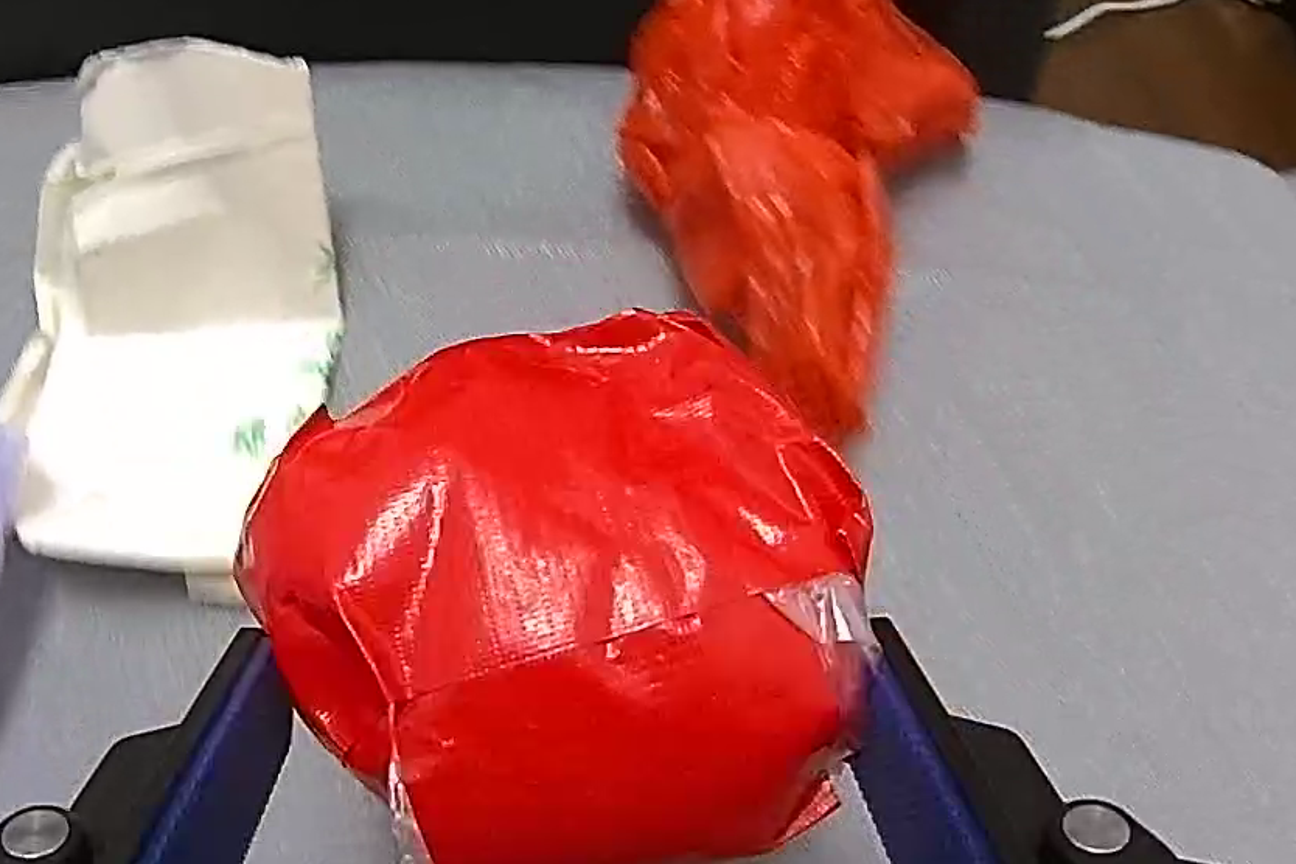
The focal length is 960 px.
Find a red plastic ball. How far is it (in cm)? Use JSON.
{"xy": [564, 586], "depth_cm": 9.8}
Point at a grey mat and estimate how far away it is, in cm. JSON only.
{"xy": [1108, 477], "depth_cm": 19.7}
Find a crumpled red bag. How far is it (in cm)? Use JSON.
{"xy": [782, 167], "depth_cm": 18.4}
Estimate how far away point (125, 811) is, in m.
0.074
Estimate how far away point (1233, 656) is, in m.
0.169
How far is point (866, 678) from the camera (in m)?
0.098
